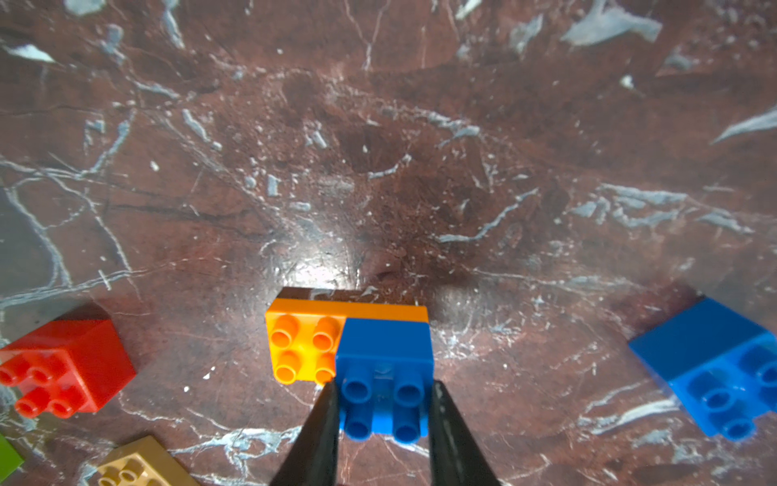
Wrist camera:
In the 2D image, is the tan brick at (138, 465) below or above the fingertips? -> below
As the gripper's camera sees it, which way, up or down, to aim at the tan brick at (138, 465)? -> down
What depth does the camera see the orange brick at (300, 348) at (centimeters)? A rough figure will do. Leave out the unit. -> 11
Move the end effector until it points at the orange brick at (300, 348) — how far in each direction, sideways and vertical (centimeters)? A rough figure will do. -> 3 left, 0 up
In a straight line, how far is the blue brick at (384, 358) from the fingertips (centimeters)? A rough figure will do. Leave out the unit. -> 2
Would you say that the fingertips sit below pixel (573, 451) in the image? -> no
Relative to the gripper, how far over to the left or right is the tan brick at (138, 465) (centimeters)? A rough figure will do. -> 13 left
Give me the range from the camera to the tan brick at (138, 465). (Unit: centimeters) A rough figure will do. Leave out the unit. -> 14
